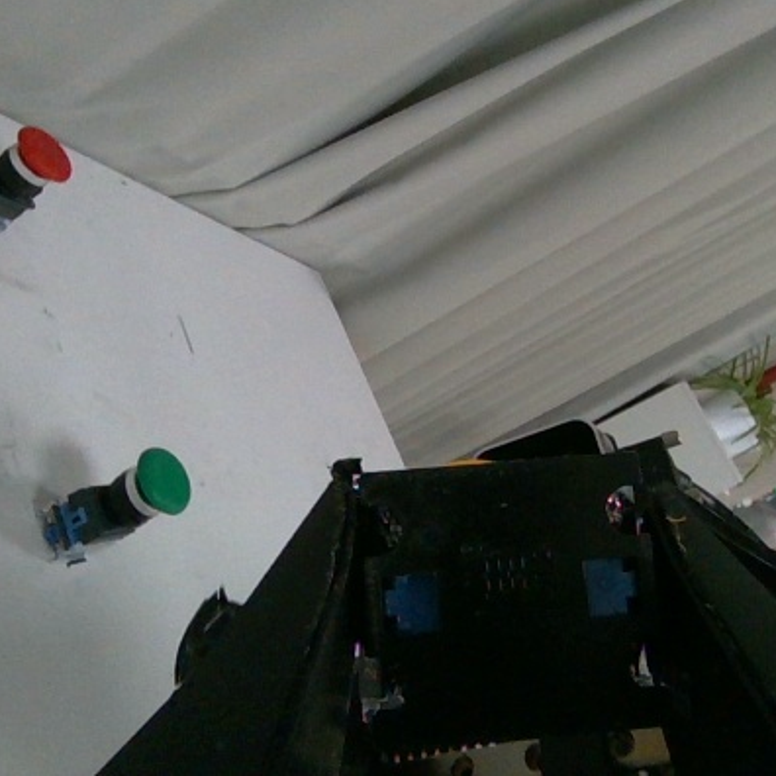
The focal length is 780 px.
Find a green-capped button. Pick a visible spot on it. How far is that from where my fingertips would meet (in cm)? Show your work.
Where the fingertips would meet: pixel (488, 481), depth ≈ 10.2 cm
Green-capped button: pixel (165, 486), depth ≈ 41.5 cm
Forward = object depth − fingertip depth = 41.5 − 10.2 = 31.3 cm
Right of the fingertips ≈ -14.4 cm
Down from the fingertips ≈ 6.9 cm
Distance = √(forward² + right² + down²) = √(31.3² + (-14.4)² + 6.9²) = 35.1 cm
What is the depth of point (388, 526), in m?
0.086
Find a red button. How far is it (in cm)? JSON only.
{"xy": [42, 153], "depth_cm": 46.4}
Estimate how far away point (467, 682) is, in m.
0.082
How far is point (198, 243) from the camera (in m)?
0.782
